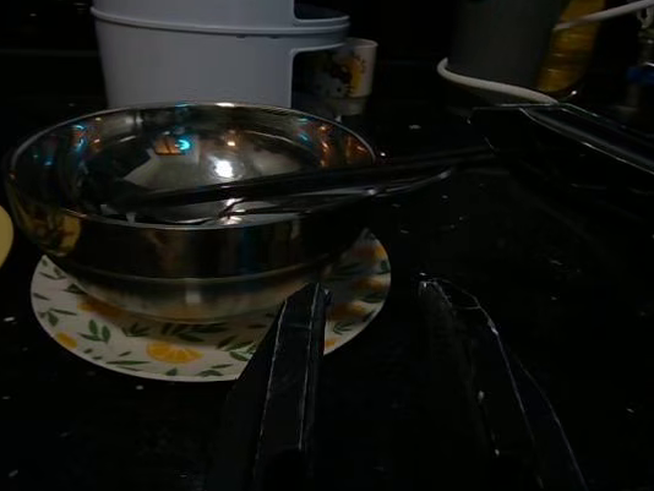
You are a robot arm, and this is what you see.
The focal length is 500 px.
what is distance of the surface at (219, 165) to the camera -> Roughly 288 millimeters.
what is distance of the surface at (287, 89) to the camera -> Roughly 424 millimeters.
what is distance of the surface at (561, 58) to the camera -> Roughly 649 millimeters.
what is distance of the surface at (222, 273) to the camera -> Roughly 180 millimeters.
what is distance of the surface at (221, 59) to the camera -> Roughly 395 millimeters.
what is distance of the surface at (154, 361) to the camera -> Roughly 208 millimeters.
